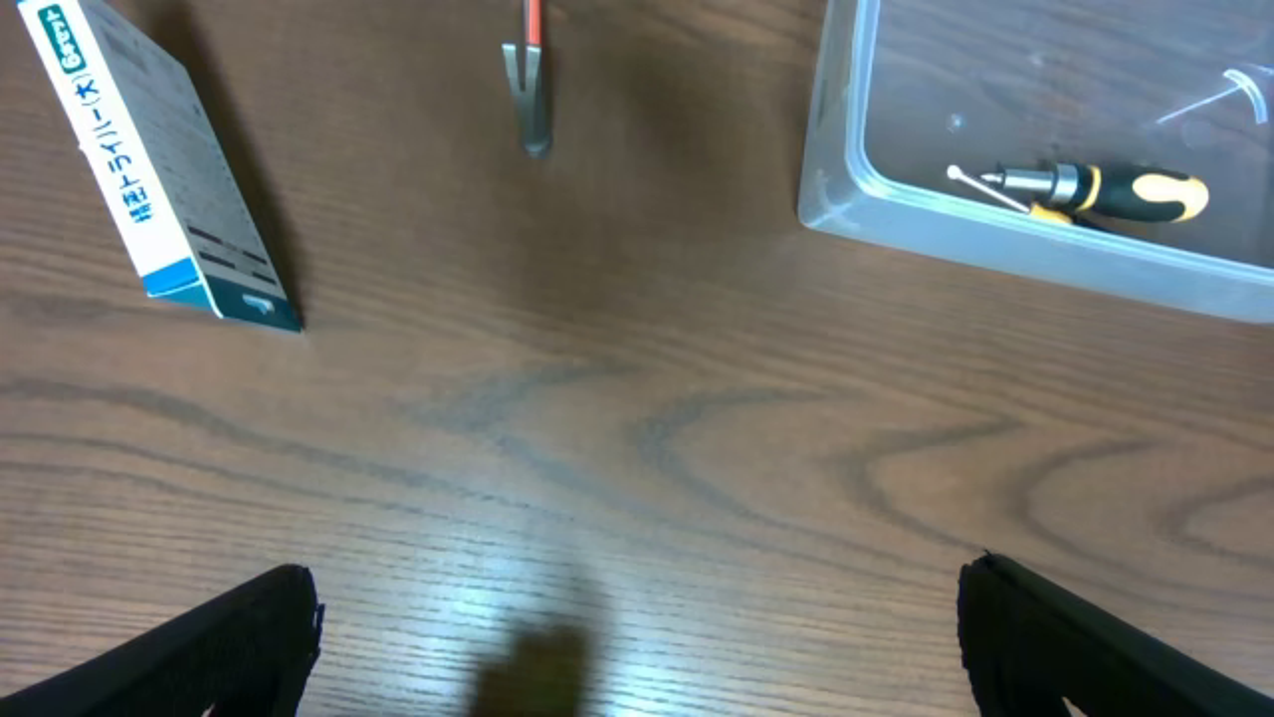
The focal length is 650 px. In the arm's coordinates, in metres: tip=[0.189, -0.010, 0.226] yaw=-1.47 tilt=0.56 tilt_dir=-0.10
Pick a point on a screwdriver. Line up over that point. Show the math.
Screwdriver: pixel (1121, 192)
Going straight down, the gripper lands at: (580, 467)
Error right in the picture ~ 0.293 m
Error up in the picture ~ 0.149 m
Picture right, in the arm's axes = (cos(yaw), sin(yaw)) = (cos(-1.47), sin(-1.47)) = (0.101, -0.995)
Picture up, in the arm's axes = (-sin(yaw), cos(yaw)) = (0.995, 0.101)
Move = error right * picture right + error up * picture up = 0.293 * (0.101, -0.995) + 0.149 * (0.995, 0.101) = (0.178, -0.276) m
Goal = tip + move = (0.189, -0.010) + (0.178, -0.276) = (0.367, -0.286) m
Length of the move = sqrt(0.178**2 + (-0.276)**2) = 0.328 m
Lined up to begin with (within 0.02 m)? 0.328 >= 0.02, so no
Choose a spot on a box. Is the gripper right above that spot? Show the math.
Box: pixel (122, 82)
Going straight down, the gripper lands at: (580, 467)
Error right in the picture ~ -0.186 m
Error up in the picture ~ 0.156 m
Picture right, in the arm's axes = (cos(yaw), sin(yaw)) = (cos(-1.47), sin(-1.47)) = (0.101, -0.995)
Picture up, in the arm's axes = (-sin(yaw), cos(yaw)) = (0.995, 0.101)
Move = error right * picture right + error up * picture up = -0.186 * (0.101, -0.995) + 0.156 * (0.995, 0.101) = (0.136, 0.201) m
Goal = tip + move = (0.189, -0.010) + (0.136, 0.201) = (0.325, 0.191) m
Length of the move = sqrt(0.136**2 + 0.201**2) = 0.243 m
Lined up (within 0.02 m)? 0.243 >= 0.02, so no
